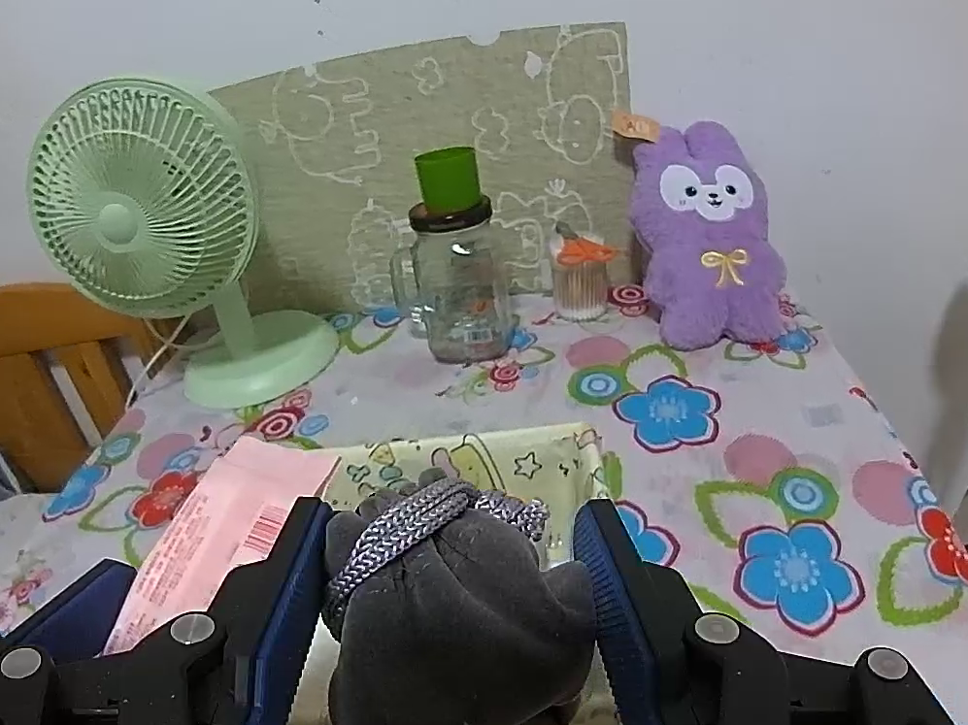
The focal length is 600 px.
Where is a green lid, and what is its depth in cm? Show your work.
Position in the image: (450, 177)
Endpoints: (443, 148), (454, 212)
Apparent size = sqrt((454 - 443)**2 + (212 - 148)**2) = 65 px
Physical size ~ 5.4 cm
Distance = focal length * physical size / apparent size = 600 * 5.4 / 65 = 49.8 cm
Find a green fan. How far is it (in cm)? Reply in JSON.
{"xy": [143, 203], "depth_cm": 39.5}
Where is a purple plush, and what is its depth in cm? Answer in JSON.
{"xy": [698, 203], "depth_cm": 48.2}
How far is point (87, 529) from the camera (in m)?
0.411
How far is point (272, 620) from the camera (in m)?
0.079
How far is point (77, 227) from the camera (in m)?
0.407
